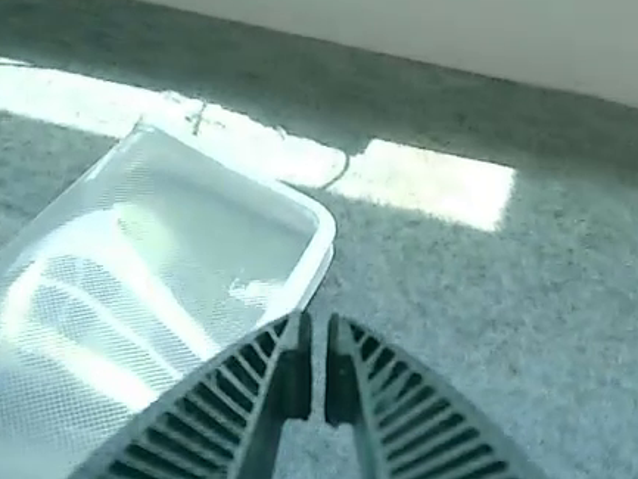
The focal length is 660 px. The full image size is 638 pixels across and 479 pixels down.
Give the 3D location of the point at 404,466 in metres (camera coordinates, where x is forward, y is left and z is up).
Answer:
(0.090, -0.011, -0.030)

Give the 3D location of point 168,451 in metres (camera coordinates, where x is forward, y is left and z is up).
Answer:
(0.093, 0.020, -0.029)

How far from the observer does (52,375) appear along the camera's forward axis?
28.9 cm

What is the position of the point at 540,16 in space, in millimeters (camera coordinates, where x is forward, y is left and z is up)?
(454, -156, 157)

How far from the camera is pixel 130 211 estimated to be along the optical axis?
35.7cm

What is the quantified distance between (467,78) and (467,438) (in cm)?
42.6

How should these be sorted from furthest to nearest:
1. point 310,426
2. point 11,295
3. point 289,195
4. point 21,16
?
point 21,16 → point 289,195 → point 11,295 → point 310,426

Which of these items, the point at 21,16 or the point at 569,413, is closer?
the point at 569,413

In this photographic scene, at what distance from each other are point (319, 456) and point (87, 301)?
12.8 cm

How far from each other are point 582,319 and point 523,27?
229 mm

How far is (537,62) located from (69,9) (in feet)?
1.13

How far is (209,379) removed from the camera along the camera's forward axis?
0.358 ft

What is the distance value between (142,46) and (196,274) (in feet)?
0.69

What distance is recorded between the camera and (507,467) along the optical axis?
0.287 ft

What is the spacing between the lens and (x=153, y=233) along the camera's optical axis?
0.35 m

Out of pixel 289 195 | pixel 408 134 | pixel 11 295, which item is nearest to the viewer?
pixel 11 295

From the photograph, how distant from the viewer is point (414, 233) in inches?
14.59

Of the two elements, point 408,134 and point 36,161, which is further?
point 408,134

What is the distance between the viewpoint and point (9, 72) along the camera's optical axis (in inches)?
16.91

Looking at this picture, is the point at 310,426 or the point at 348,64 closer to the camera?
the point at 310,426

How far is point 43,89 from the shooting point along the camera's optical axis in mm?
422

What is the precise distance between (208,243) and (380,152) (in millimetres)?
130

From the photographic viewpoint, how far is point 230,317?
0.32 metres
